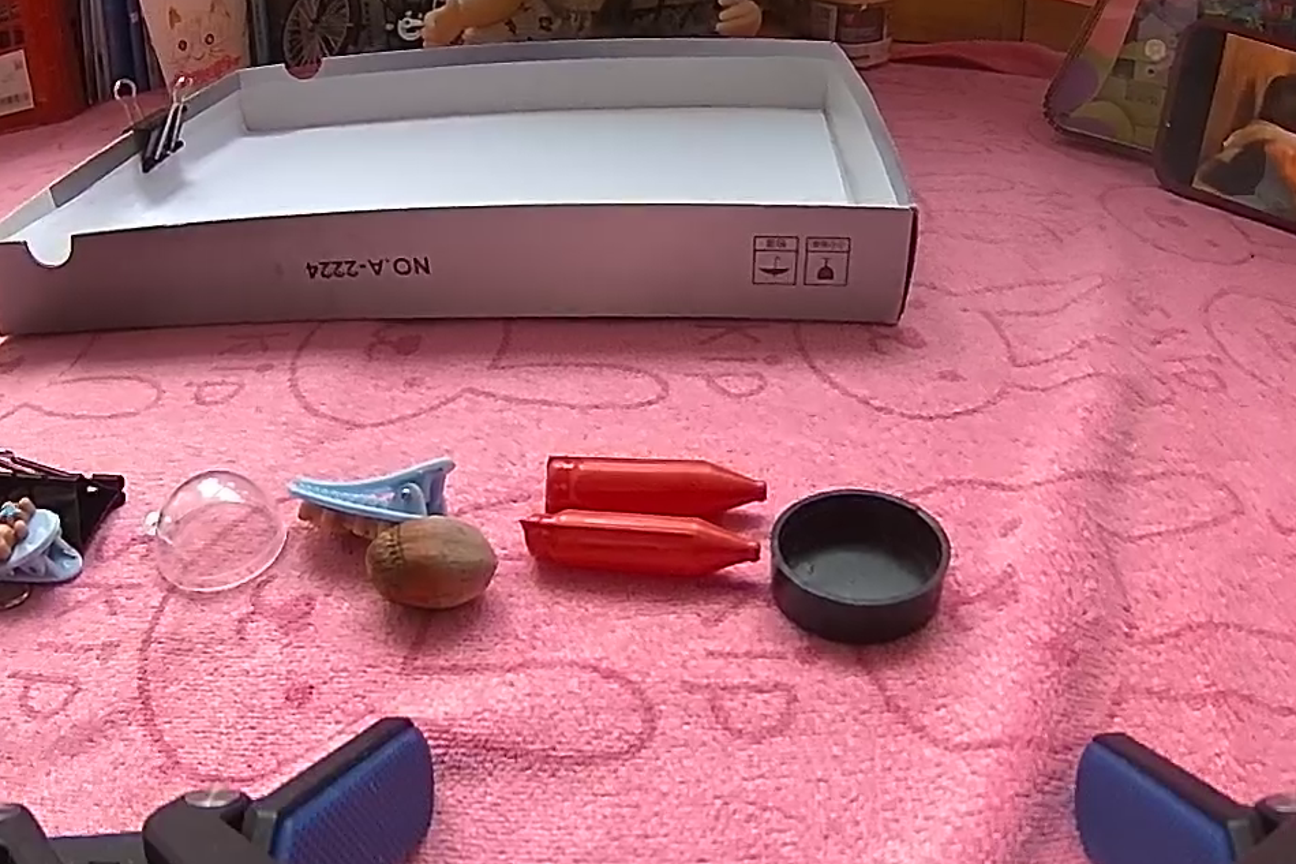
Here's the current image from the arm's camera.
Q1. Is the black round plastic cap seen at (861, 560)'s width under 7 cm?
A1. Yes.

Q2. To pick up the brown nut seen at (430, 560), how wide is it across?
A2. 1.7 cm.

Q3. What depth does the camera see the brown nut seen at (430, 560) at?
A3. 18.0 cm.

